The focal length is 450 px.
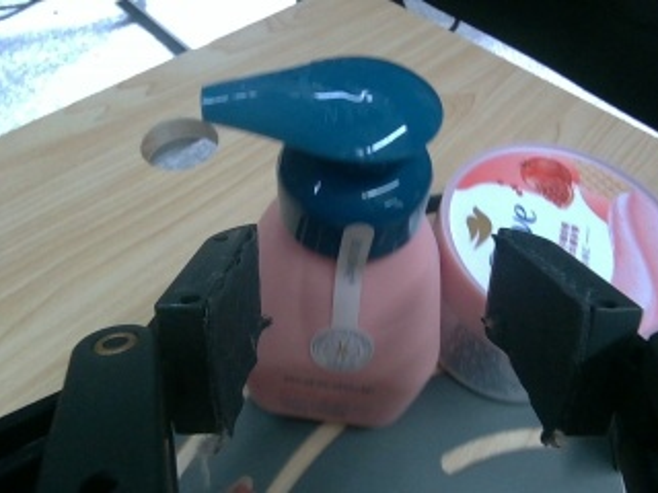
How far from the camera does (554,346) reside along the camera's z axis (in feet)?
0.258

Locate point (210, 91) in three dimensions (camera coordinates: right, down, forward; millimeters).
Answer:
(-22, -29, 85)

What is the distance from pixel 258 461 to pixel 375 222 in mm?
134

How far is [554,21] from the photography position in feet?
3.436

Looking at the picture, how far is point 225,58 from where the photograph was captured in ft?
1.149

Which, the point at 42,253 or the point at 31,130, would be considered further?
the point at 31,130

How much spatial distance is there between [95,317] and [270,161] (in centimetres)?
13.6

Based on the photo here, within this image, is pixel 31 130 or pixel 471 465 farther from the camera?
pixel 31 130

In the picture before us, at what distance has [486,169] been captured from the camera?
18.6 cm

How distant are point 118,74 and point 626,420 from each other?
1479 mm

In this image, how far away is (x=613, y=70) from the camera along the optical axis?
1.008 m

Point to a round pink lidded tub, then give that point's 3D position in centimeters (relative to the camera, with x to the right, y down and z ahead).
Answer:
(566, 220), at (9.2, -1.0, 17.1)

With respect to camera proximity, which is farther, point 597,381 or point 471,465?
point 471,465

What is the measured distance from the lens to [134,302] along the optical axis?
22.6cm

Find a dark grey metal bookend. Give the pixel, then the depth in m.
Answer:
[434,452], 0.188 m

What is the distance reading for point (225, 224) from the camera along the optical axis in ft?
0.842

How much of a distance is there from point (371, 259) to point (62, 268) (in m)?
0.198

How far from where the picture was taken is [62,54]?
134.3cm

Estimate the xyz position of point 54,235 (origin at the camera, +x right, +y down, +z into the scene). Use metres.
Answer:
(-0.152, -0.006, 0.249)
